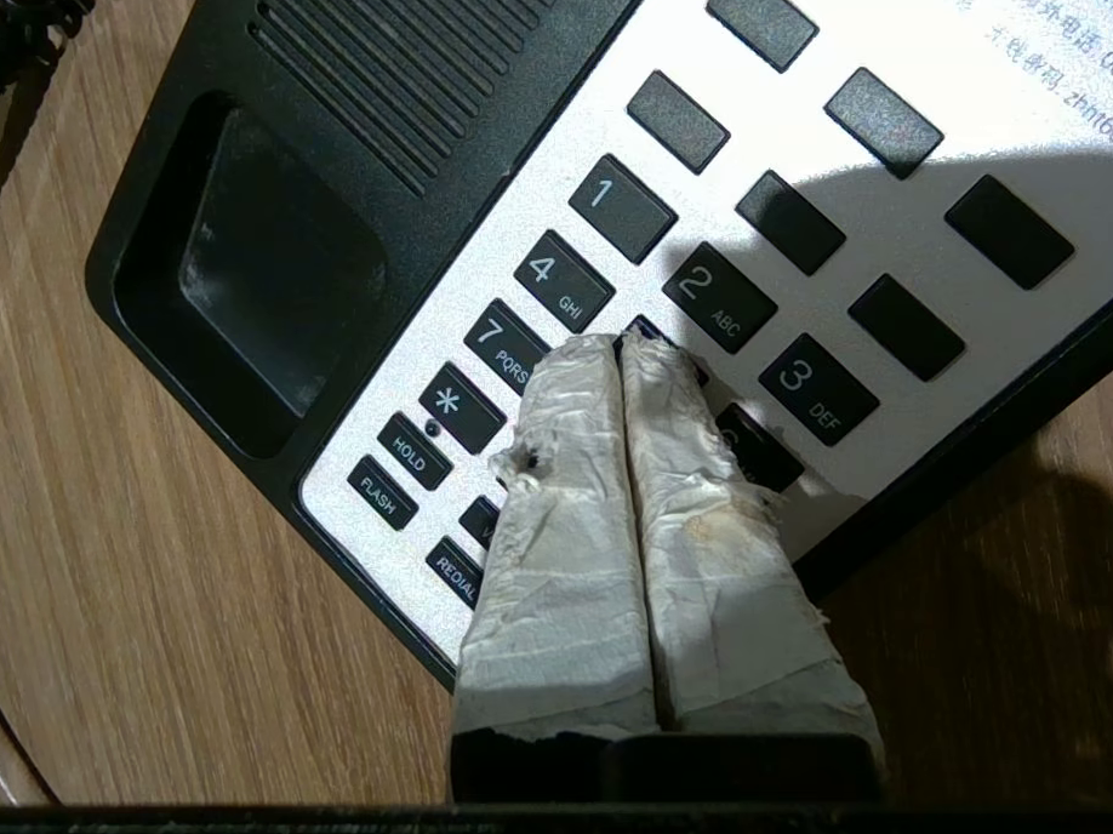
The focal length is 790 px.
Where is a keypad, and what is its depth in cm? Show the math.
Location: (709, 289)
Edge pixels: (683, 265), (754, 331)
Span in pixels = sqrt((754 - 683)**2 + (331 - 265)**2) = 97 px
Actual span ~ 1.5 cm
Distance from the camera = focal length * actual span / span in pixels = 790 * 1.5 / 97 = 12.2 cm
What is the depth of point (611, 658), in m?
0.07
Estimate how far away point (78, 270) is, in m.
0.20
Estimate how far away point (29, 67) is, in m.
0.19
